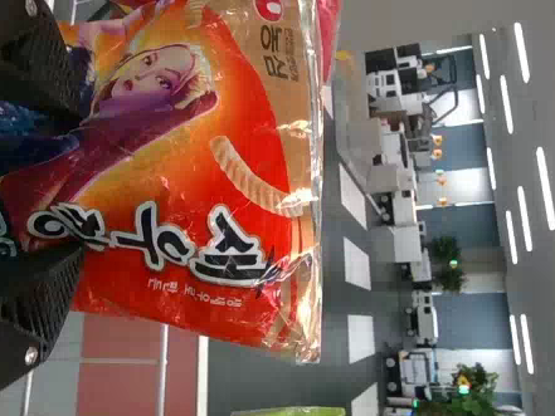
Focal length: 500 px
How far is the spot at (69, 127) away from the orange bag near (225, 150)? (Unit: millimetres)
55

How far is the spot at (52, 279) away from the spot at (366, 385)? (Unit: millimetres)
6271

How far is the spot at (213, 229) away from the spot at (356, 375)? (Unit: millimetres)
5759

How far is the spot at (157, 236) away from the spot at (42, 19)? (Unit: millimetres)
73

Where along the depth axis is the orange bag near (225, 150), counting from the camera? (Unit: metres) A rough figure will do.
0.17

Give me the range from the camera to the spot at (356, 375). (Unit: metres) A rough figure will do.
5.56

